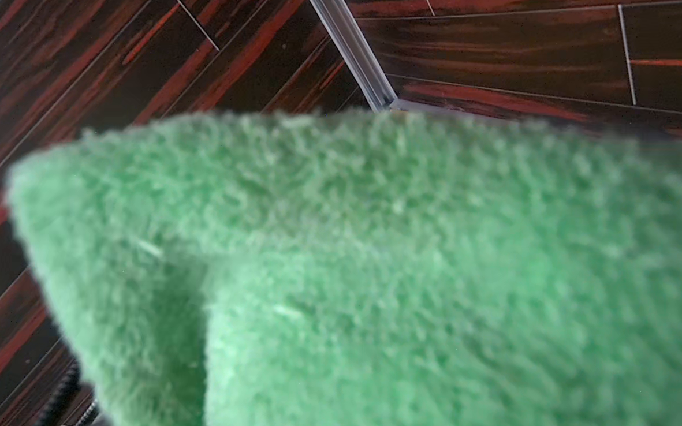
1. Does the gap between the lens and point (670, 67) exceed 0.2 m?
yep
2. Find the depth of point (250, 73). [meters] Digits only.
0.689
3. Which would the camera see as farther away: point (460, 71) or point (295, 66)?
point (295, 66)
